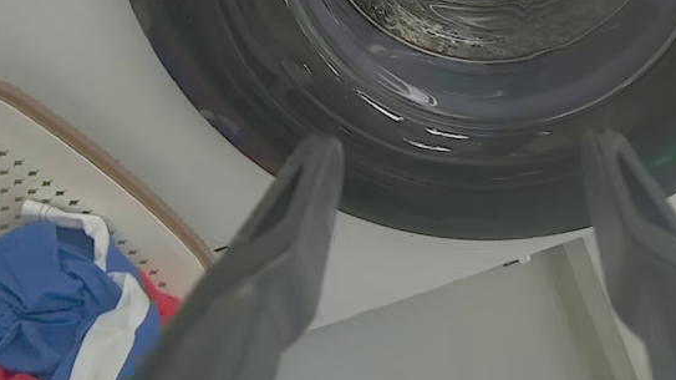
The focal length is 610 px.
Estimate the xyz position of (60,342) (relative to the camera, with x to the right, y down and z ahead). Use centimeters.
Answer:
(-18.6, 10.2, 48.9)

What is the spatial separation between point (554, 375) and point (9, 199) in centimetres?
122.7

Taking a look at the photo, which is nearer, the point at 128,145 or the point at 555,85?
the point at 555,85

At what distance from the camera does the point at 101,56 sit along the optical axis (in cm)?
53.7

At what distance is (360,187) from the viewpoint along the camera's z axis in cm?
53.2

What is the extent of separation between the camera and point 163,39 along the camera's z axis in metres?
0.47

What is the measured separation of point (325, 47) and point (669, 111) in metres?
0.28

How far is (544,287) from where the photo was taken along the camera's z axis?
157.7cm

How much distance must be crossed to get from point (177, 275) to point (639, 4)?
0.45 meters

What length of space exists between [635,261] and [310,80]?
1.420ft

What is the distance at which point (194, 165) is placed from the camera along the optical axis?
1.983 feet

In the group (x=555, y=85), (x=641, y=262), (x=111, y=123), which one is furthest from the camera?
(x=111, y=123)

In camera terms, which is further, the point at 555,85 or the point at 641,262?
the point at 555,85

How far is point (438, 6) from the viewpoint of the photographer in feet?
1.59

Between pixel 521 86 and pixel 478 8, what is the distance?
0.08 meters

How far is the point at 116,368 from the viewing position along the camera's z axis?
0.47 meters

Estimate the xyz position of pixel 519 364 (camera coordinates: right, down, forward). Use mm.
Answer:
(388, 380, 1316)

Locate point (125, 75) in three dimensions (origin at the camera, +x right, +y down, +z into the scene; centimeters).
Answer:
(-17.1, -9.6, 54.5)

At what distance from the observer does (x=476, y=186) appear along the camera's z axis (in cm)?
51.8

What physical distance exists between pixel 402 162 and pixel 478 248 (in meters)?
0.16

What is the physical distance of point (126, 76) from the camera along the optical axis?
0.55 meters

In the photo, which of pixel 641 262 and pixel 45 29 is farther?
pixel 45 29

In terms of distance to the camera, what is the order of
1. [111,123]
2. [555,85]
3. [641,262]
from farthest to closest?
[111,123] > [555,85] > [641,262]
